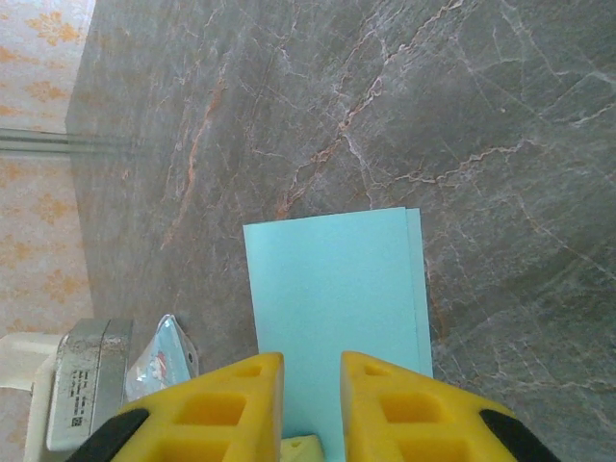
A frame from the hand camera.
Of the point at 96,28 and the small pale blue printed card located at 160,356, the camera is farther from the point at 96,28.
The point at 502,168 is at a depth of 4 inches.
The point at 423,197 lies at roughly 5 inches from the camera.
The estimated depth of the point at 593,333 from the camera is 4 inches.
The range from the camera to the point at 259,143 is 8 inches.
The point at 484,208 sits 5 inches from the camera.
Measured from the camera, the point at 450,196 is 5 inches away.
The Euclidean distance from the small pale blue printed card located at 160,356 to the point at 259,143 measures 10 inches.
